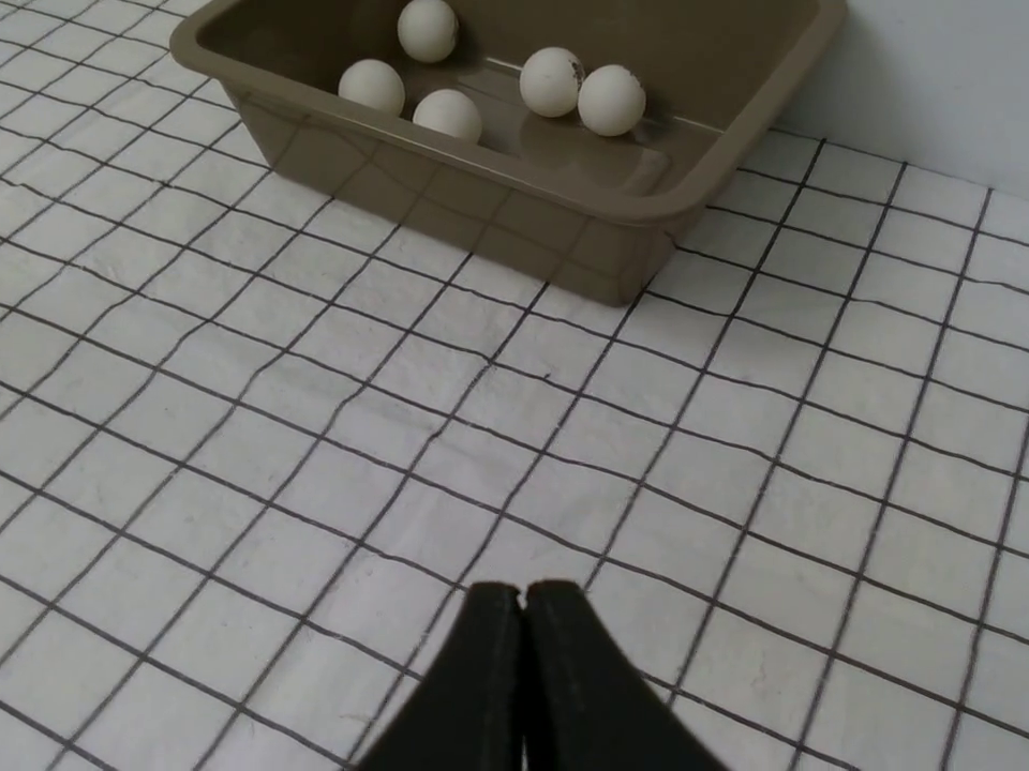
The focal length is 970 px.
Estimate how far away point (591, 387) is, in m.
0.477
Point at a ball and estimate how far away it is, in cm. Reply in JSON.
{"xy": [613, 92], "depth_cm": 58.1}
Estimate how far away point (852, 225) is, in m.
0.548
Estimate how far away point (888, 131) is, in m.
0.576
